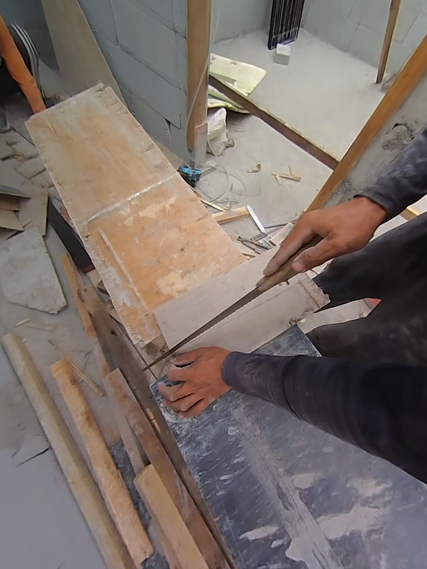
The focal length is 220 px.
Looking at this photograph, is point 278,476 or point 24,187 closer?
point 278,476

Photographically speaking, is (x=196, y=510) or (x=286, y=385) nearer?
(x=286, y=385)

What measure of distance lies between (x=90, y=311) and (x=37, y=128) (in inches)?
27.17

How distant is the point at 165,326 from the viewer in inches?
19.37

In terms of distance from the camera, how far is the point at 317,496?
1.301 ft

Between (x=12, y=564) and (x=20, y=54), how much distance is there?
2.433 m

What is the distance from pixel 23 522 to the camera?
55.7 centimetres

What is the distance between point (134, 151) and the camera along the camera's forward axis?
0.678 meters

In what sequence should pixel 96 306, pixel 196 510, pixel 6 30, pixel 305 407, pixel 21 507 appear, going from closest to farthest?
pixel 305 407 → pixel 21 507 → pixel 196 510 → pixel 96 306 → pixel 6 30

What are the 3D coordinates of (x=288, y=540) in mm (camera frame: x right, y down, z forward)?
(126, 431, 376)

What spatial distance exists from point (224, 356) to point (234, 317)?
0.322 feet

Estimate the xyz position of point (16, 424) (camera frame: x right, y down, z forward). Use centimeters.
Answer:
(-65.2, 46.2, 73.8)

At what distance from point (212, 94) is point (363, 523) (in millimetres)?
2127

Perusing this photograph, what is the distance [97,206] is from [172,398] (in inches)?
20.62

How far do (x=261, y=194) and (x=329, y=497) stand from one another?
1.455 m

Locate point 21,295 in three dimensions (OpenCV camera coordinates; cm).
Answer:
(-89.5, 5.1, 103.8)

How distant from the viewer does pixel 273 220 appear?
4.600 ft

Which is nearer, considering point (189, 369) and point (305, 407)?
point (305, 407)

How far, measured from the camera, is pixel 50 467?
73.4 cm

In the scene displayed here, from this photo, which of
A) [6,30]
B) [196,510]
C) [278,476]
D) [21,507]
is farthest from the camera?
[6,30]

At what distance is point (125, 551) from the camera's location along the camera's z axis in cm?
71.2

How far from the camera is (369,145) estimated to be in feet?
2.396

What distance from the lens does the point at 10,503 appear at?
56.1 centimetres
